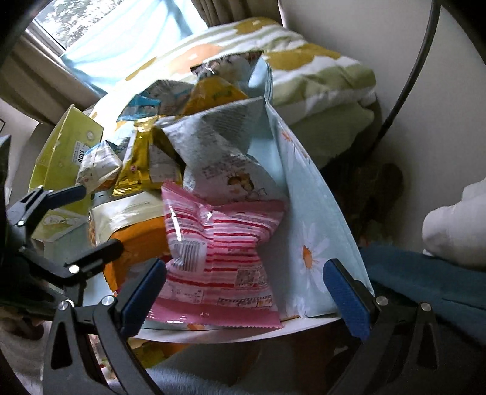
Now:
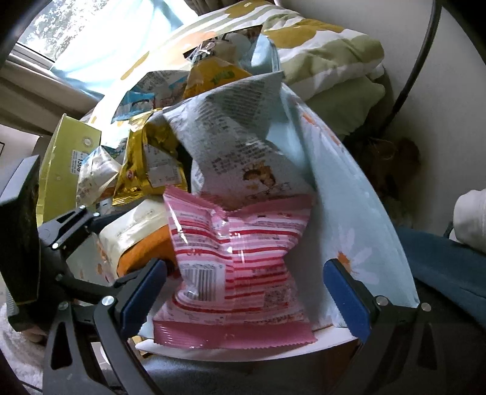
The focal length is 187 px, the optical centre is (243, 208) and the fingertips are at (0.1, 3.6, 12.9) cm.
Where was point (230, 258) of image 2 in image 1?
[212, 239]
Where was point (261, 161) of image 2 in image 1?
[241, 169]
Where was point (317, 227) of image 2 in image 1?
[287, 228]
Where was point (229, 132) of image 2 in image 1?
[217, 145]
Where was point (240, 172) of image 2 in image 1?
[225, 178]
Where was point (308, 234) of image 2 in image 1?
[279, 233]
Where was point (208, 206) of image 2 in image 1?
[198, 201]
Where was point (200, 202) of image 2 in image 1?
[191, 197]
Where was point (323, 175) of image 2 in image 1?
[294, 183]
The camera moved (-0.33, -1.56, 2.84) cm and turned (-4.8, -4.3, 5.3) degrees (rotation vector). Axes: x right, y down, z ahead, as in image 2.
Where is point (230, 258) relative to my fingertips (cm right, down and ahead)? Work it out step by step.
Match in image 1: (212, 239)
Lens distortion: small
Without the rotation = (212, 239) rotated by (4.8, 4.3, -5.3) degrees = (229, 225)
Shift in y = 225 − 258 = -33 px
Pixels from centre = 225 − 208 = 17 px
Depth = (focal length × move down − pixels from centre × move ahead) / shift = (187 × (-1.56) − 17 × 2.84) / (-33) = (-291.72 − 48.28) / (-33) = -340 / (-33) = 10.3 cm
Right of the camera = (x − centre x) × depth / focal length = (230 − 243) × 10.3 / 187 = -0.7 cm
Down from the camera = (y − centre y) × depth / focal length = (258 − 208) × 10.3 / 187 = 2.8 cm
From the fingertips = (right, down, depth) − fingertips = (-0.7, 2.8, 10.3) − (0.1, 3.6, 12.9) = (-0.8, -0.8, -2.6) cm
Would the fingertips close on that exact spot? maybe
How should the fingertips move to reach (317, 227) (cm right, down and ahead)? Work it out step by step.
Match in image 1: (287, 228)
Lens distortion: too large to triangulate
Estimated depth ≈ 14.2 cm
Right of the camera ≈ 6.0 cm
Down from the camera ≈ 1.6 cm
From the fingertips = (right, down, depth) − fingertips = (6.0, 1.6, 14.2) − (0.1, 3.6, 12.9) = (5.9, -2.0, 1.3) cm
Would the fingertips close on that exact spot? no
